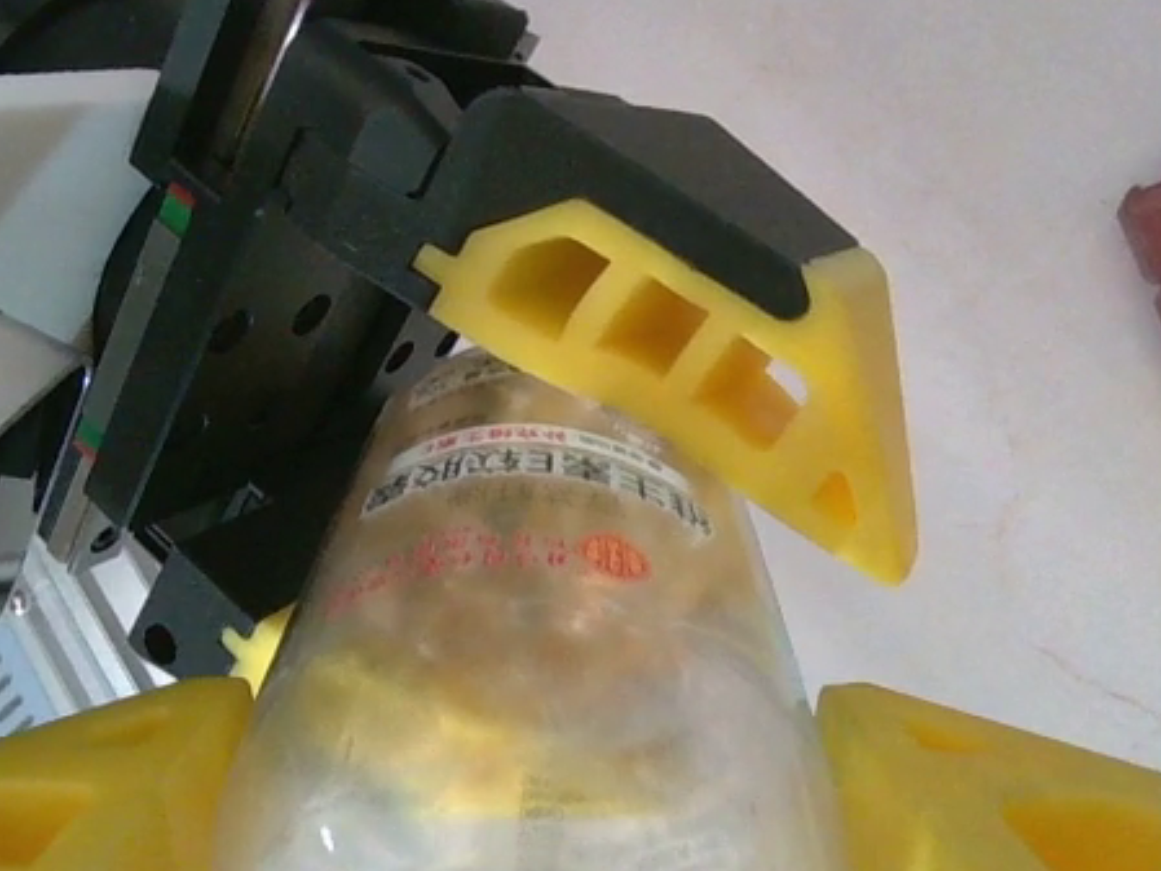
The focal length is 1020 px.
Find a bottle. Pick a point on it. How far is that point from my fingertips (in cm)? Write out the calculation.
Where the fingertips would meet: at (536, 727), depth: about 9.4 cm
Bottle: at (531, 763), depth: about 6.4 cm
Ahead = object depth - fingertip depth = 6.4 - 9.4 = -3.0 cm
Right of the fingertips: about -0.1 cm
Down from the fingertips: about -0.8 cm
Distance = sqrt(ahead^2 + right^2 + down^2) = sqrt((-3.0)^2 + (-0.1)^2 + (-0.8)^2) = 3.1 cm
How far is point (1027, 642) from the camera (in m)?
0.31
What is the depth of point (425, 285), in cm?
10.6
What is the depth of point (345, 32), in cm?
10.7
